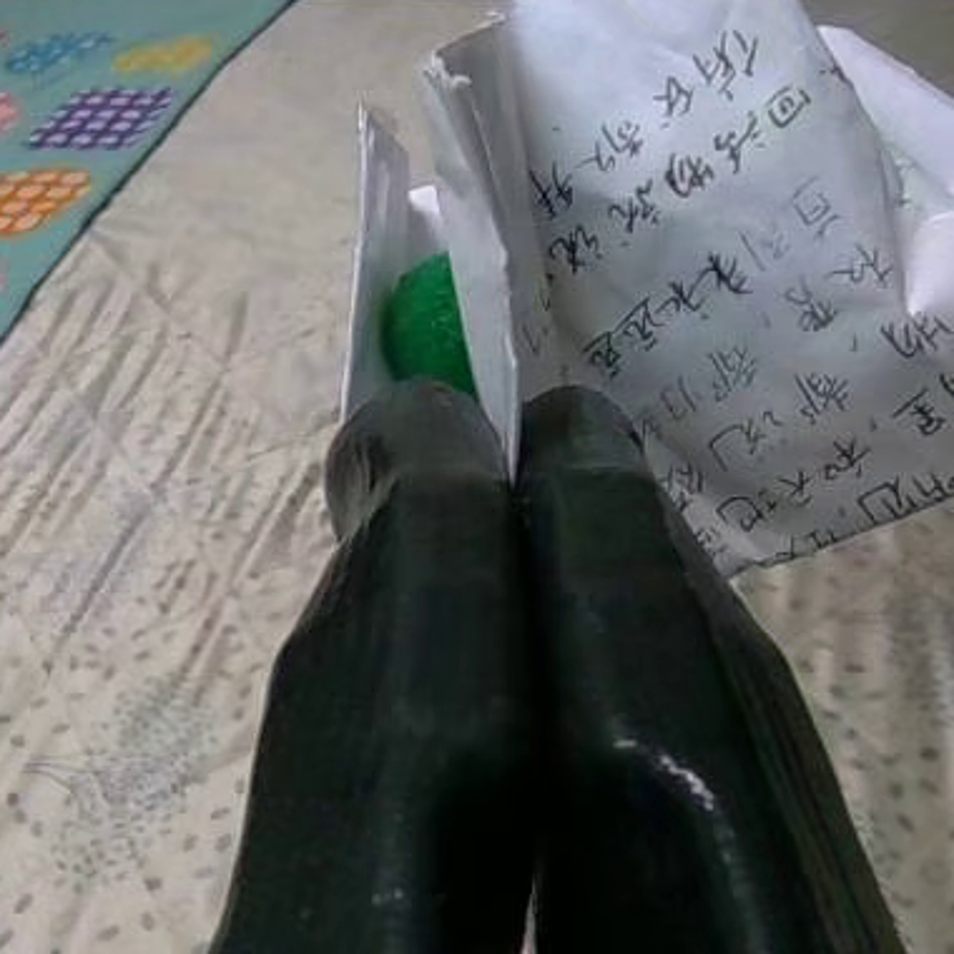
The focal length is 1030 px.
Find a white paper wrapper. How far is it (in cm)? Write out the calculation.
Location: (721, 217)
Edges: (514, 3), (926, 506)
Apparent size = sqrt((926 - 514)**2 + (506 - 3)**2) = 650 px
True size ~ 7.4 cm
Depth = focal length * true size / apparent size = 1030 * 7.4 / 650 = 11.7 cm
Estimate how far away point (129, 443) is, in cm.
65.3
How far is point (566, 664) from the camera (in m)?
0.06
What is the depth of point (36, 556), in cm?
58.2
